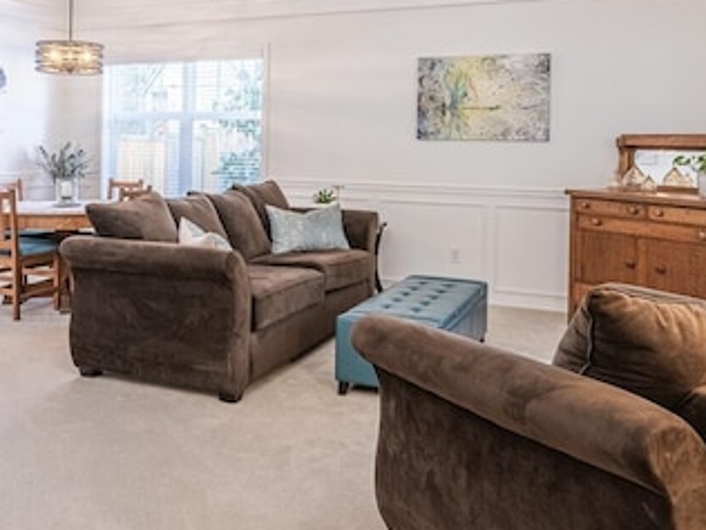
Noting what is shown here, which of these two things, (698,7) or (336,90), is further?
(336,90)

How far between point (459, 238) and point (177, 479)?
3.88 meters

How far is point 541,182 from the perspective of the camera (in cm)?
584

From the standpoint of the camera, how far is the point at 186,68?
7.25 meters

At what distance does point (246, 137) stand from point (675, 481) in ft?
20.2

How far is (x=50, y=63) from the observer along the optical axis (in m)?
5.61

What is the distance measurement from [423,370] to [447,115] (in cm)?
449

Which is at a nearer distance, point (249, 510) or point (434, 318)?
point (249, 510)

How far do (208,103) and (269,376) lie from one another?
3.95m

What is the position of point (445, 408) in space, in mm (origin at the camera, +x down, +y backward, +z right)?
(365, -1915, 237)

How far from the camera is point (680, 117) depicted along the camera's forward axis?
213 inches

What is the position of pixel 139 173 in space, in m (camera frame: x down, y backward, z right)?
(-0.90, -7.37, -2.09)

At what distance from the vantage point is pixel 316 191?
262 inches

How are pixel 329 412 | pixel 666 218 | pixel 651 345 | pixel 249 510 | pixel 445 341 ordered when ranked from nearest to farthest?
pixel 651 345 < pixel 445 341 < pixel 249 510 < pixel 329 412 < pixel 666 218

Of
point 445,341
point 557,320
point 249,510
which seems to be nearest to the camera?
point 445,341

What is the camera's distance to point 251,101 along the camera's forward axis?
22.9 ft

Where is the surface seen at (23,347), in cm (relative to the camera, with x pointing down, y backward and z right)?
(50, -452, -198)

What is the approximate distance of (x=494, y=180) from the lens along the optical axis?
6.00m

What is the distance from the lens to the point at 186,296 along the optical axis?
3.63 meters

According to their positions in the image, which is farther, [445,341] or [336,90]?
[336,90]

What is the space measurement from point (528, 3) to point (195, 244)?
11.5 ft

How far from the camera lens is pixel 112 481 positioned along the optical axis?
2.72m

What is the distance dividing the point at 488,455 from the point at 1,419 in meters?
2.45
